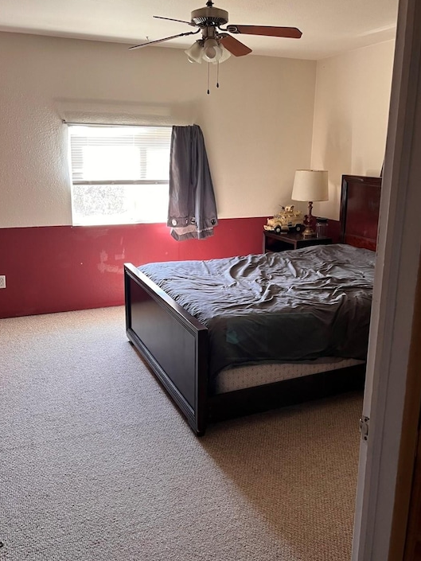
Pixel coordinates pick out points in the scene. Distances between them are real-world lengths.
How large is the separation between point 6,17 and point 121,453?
326cm

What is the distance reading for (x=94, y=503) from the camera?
2189 millimetres

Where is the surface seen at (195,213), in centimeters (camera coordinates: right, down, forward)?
(-16, -71, 496)

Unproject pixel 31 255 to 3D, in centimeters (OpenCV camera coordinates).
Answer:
(-172, -24, 449)

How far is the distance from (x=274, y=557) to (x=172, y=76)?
420cm

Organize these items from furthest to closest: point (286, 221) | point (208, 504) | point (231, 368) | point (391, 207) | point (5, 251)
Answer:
point (286, 221) → point (5, 251) → point (231, 368) → point (208, 504) → point (391, 207)

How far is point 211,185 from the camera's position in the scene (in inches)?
195

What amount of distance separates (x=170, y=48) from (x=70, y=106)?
45.7 inches

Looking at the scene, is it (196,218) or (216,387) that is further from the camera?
(196,218)

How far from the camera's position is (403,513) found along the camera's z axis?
105 centimetres

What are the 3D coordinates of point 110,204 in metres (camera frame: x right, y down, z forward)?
(-1.02, -0.77, 4.74)

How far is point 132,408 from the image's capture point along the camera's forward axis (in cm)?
300

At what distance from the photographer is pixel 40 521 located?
207cm

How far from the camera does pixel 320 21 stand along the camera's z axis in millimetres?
3608

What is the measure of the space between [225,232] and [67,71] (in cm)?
228

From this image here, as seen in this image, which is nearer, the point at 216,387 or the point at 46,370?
the point at 216,387

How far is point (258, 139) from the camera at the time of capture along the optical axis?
516cm

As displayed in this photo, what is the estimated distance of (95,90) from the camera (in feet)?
14.3

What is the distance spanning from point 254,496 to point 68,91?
3.74m

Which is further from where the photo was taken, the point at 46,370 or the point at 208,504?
the point at 46,370

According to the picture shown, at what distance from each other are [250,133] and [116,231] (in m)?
1.80

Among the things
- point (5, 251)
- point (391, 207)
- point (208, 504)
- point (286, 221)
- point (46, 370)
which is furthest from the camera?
point (286, 221)

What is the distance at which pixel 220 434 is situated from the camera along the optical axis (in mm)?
2737
